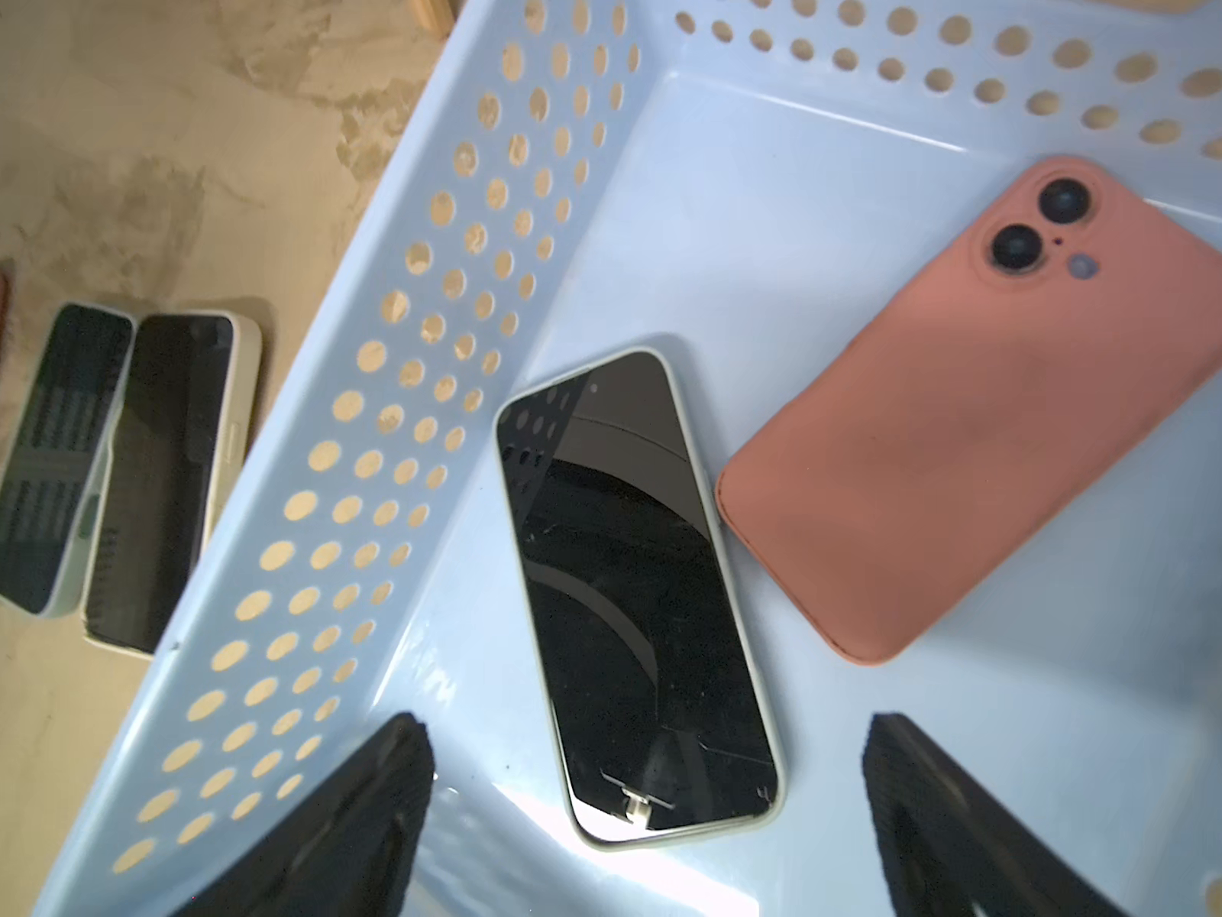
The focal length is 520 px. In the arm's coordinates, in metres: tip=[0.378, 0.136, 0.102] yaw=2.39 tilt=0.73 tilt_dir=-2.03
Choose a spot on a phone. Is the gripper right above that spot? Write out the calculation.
Phone: at (667, 753)
Spot straight below the gripper: (708, 677)
Gap right in the picture ≈ -0.013 m
Gap up in the picture ≈ -0.022 m
Picture right, in the arm's axes = (cos(yaw), sin(yaw)) = (cos(2.39), sin(2.39)) = (-0.731, 0.683)
Picture up, in the arm's axes = (-sin(yaw), cos(yaw)) = (-0.683, -0.731)
Move = gap right × picture right + gap up × picture up = -0.013 × (-0.731, 0.683) + (-0.022) × (-0.683, -0.731) = (0.025, 0.007) m
Goal = tip + move = (0.378, 0.136) + (0.025, 0.007) = (0.403, 0.143) m
Distance to move = √(0.025² + 0.007²) = 0.026 m
Lined up (within 0.02 m)? 0.026 ≥ 0.02, so no
